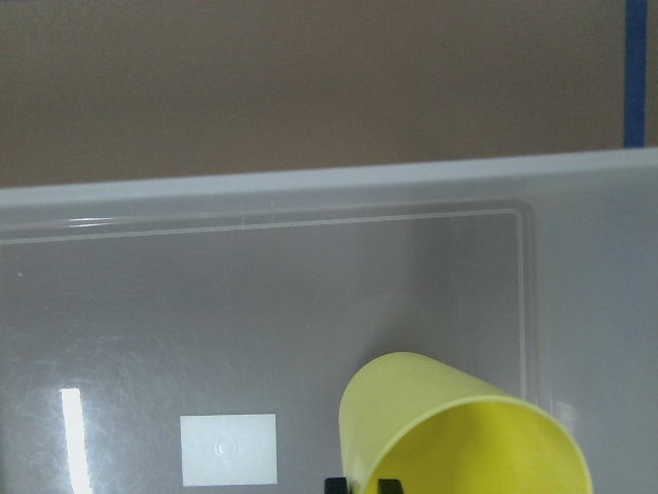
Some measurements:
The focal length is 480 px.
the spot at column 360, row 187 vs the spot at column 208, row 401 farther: The spot at column 208, row 401
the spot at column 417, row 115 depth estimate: 22.0 centimetres
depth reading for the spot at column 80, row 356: 22.6 centimetres
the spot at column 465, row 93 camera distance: 22.0 centimetres
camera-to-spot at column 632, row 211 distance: 22.6 centimetres
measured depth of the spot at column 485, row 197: 22.3 centimetres
